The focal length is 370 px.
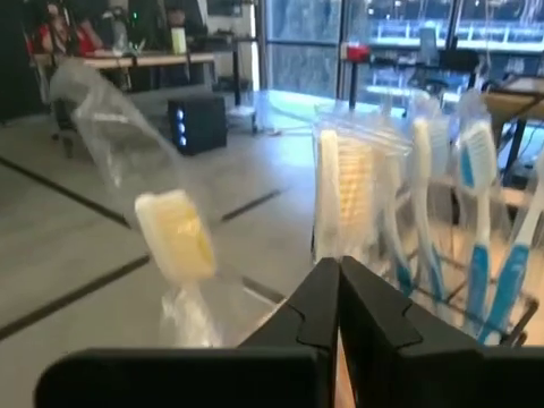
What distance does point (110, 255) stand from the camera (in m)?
1.996

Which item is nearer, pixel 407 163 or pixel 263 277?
pixel 407 163

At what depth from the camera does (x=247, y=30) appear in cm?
411.4

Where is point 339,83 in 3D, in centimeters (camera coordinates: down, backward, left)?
(-153.6, -462.2, -86.4)

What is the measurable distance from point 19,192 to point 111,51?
128.0 centimetres

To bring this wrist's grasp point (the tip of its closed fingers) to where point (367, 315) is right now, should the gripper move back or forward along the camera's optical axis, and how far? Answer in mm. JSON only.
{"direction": "back", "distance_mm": 36}

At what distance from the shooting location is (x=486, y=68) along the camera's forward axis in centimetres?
343.7

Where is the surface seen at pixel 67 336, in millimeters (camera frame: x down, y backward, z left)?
(513, -1487, 789)

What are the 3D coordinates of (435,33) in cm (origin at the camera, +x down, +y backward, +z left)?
(-186.2, -384.5, -178.5)

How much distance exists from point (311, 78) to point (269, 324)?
5.274 meters

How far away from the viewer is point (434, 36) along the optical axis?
3.755 meters

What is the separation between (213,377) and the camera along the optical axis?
36mm

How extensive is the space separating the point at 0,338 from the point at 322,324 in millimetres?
1839

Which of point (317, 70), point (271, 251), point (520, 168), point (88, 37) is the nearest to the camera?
point (271, 251)

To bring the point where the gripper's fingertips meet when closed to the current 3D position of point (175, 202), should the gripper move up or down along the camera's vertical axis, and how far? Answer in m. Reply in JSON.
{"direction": "up", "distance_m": 0.021}

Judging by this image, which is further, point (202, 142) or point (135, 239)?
point (202, 142)

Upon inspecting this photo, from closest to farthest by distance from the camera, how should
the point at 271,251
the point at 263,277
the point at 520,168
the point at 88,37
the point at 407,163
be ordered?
the point at 407,163 → the point at 263,277 → the point at 271,251 → the point at 520,168 → the point at 88,37

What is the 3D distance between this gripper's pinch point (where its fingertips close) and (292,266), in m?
1.767

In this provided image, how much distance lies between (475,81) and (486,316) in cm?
389.0

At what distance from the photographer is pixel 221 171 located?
10.087 ft

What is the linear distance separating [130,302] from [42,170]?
207.2 cm

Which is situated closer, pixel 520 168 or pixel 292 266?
pixel 292 266

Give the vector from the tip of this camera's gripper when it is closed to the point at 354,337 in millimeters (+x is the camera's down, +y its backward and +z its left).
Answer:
(10, 26, 2)

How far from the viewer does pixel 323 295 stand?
77 millimetres

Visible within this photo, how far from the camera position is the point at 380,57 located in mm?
3943

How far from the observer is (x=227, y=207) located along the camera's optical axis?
246.2 centimetres

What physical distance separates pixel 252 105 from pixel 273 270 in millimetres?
3223
